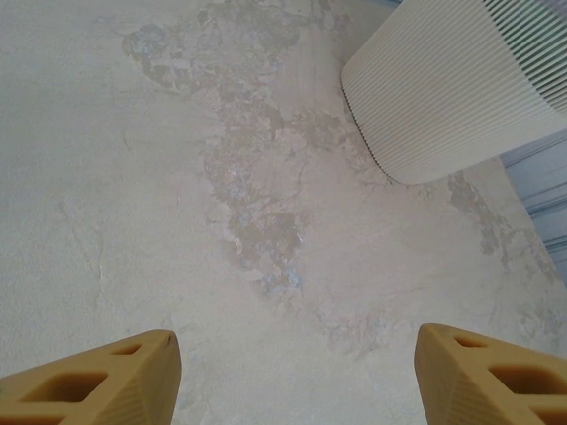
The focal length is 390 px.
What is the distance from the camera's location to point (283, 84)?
46.0 cm

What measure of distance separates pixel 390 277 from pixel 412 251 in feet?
0.195

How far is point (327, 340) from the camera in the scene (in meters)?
0.364

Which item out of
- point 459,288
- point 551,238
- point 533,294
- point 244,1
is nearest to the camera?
point 244,1

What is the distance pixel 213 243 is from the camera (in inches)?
13.20

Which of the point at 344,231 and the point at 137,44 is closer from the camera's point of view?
the point at 137,44

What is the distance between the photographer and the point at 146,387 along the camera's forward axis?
0.077 m

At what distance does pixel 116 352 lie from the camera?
0.261 ft

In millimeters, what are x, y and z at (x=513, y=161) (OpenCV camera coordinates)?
(475, -105, 780)

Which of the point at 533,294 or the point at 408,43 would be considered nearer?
the point at 408,43

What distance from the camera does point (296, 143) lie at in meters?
0.436

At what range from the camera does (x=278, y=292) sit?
1.162ft

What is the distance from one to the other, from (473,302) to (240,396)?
35.7 centimetres

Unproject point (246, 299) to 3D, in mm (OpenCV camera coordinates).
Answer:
(-31, 75, 334)

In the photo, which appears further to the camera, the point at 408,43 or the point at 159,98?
the point at 408,43

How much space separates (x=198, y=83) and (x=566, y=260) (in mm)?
765

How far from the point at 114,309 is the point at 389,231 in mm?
319

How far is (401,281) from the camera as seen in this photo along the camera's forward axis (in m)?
0.450

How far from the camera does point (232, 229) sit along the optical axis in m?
0.351

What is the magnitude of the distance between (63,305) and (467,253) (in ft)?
1.648

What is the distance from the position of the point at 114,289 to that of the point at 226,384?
4.37 inches

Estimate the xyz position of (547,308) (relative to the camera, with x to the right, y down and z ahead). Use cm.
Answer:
(43.2, 15.8, 62.1)

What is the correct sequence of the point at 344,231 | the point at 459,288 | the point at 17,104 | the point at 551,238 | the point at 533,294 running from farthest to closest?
the point at 551,238, the point at 533,294, the point at 459,288, the point at 344,231, the point at 17,104
